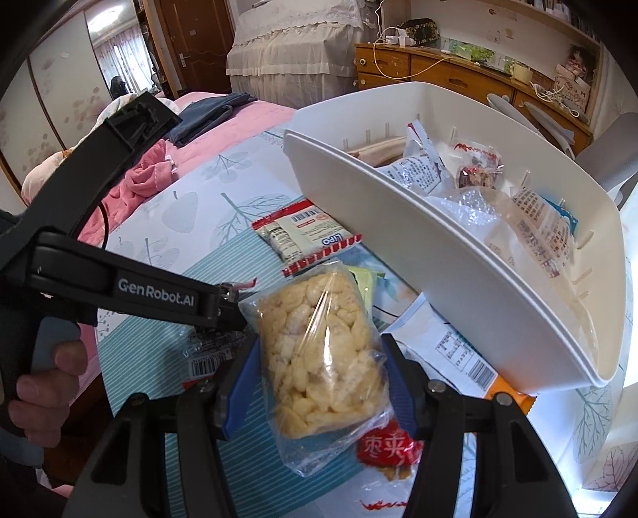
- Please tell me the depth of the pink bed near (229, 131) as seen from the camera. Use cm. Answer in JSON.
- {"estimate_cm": 69.7}
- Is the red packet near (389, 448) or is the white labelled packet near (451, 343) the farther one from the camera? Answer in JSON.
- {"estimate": "white labelled packet"}
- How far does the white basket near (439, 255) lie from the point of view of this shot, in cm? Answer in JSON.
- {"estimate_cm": 12.8}
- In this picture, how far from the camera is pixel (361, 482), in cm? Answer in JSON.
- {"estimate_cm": 11.7}
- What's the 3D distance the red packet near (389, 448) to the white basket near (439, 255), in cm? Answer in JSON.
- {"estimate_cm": 11.3}
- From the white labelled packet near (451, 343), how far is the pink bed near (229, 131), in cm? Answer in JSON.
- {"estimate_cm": 87.4}
